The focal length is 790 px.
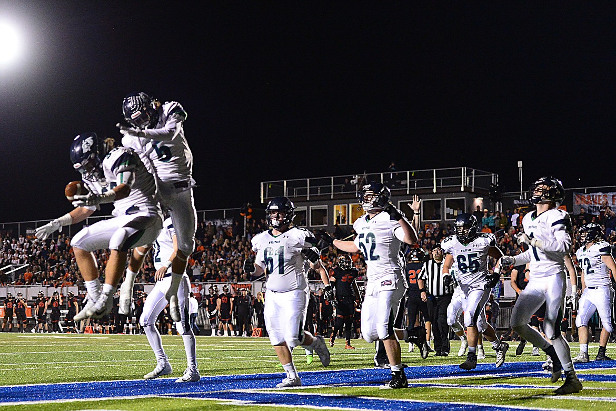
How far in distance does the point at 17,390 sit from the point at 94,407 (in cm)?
176

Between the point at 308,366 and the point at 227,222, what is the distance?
2459 cm

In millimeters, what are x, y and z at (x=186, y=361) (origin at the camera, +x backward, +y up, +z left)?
(-11852, -2352, 1836)

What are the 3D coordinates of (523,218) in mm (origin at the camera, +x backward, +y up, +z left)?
(-7828, -128, -2145)

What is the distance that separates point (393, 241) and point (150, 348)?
8.64 m

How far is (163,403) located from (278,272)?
2.31 metres

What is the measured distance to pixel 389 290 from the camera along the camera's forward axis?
7.84 meters

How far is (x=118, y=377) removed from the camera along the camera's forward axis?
9.15 m

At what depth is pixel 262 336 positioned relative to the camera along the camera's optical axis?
22.6m

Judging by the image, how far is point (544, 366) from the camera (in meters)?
8.73

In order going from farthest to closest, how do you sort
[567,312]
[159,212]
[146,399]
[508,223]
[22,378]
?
[508,223]
[567,312]
[22,378]
[146,399]
[159,212]

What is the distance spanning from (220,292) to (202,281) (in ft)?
3.26

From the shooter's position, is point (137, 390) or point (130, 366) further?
point (130, 366)

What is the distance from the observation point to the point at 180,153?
6.31 metres

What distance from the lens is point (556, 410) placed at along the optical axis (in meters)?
5.97

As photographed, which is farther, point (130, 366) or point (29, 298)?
point (29, 298)

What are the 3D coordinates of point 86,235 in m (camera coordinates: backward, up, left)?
(-5.61, -0.21, 1.58)

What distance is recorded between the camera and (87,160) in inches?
213

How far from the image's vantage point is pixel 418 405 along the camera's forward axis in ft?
20.7

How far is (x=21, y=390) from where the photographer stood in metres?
7.69

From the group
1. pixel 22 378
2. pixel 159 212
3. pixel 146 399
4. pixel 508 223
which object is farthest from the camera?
pixel 508 223

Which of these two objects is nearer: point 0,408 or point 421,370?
point 0,408

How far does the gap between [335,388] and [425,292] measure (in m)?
5.50
